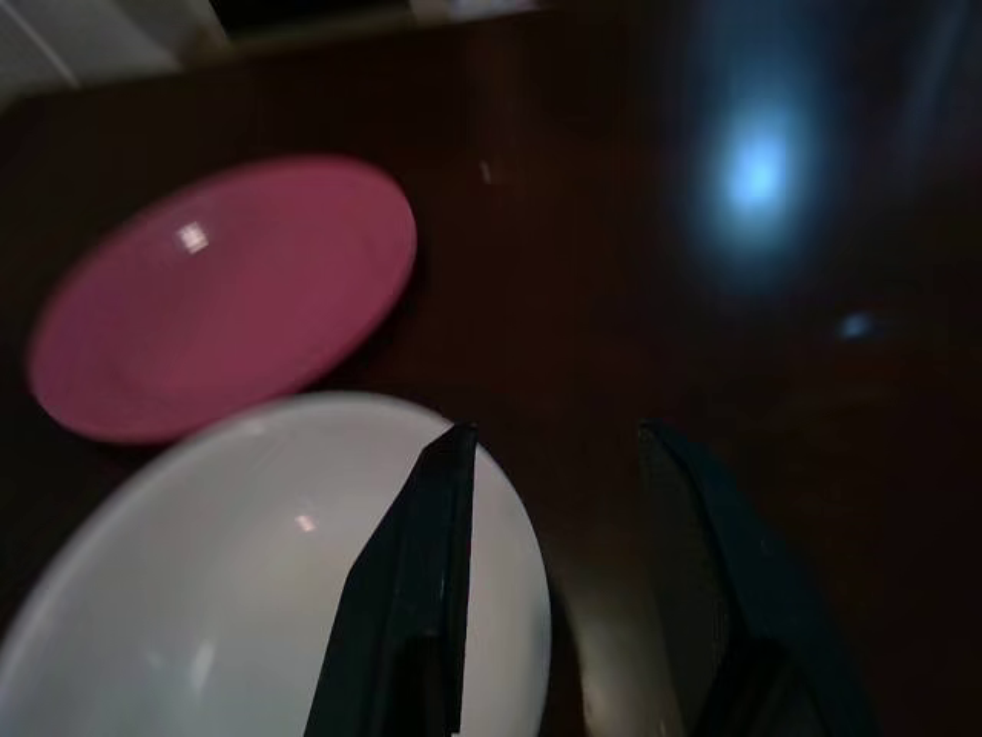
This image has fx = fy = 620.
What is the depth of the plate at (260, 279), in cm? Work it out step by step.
Physical span ~ 19.9 cm
Edge pixels: (29, 379), (411, 215)
Span in the image = sqrt((411 - 29)**2 + (379 - 215)**2) = 416 px
Distance = focal length * physical span / span in the image = 620 * 19.9 / 416 = 29.7 cm
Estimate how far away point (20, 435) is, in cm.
29.8
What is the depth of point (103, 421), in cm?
27.2
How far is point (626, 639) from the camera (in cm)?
18.2
